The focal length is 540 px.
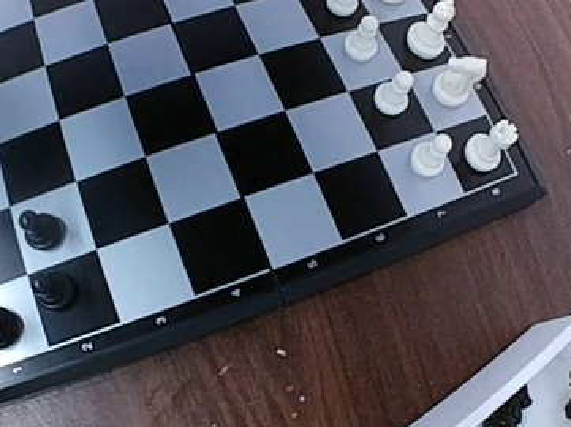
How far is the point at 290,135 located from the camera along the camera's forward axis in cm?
23.3

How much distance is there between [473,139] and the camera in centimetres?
23.8

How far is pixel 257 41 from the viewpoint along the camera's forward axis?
24.5 centimetres

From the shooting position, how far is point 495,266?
245mm

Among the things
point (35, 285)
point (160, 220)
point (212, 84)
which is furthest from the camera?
point (212, 84)

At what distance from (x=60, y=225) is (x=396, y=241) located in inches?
5.55

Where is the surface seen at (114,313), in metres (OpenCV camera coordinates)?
(-0.067, 0.040, 0.202)

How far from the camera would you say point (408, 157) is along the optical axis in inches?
9.34

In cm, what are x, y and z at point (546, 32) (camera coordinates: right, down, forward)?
(16.3, -11.2, 29.5)

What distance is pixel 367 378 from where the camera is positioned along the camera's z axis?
22.3 centimetres

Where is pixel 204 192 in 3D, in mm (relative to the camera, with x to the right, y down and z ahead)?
(-33, -9, 221)

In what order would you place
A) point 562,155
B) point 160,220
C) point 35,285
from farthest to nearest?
point 562,155, point 160,220, point 35,285

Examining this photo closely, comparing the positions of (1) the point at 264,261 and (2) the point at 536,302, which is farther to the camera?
(2) the point at 536,302

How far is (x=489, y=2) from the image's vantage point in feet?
0.967

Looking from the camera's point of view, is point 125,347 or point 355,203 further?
point 355,203

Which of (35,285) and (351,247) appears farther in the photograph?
(351,247)

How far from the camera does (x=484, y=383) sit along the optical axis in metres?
0.207

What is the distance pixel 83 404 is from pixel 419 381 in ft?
0.480

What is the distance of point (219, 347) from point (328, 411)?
54 millimetres

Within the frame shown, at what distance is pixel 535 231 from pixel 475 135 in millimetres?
61

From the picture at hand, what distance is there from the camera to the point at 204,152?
0.226 m

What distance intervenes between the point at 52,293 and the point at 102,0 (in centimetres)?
14.7

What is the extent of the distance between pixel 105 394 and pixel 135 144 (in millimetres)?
107
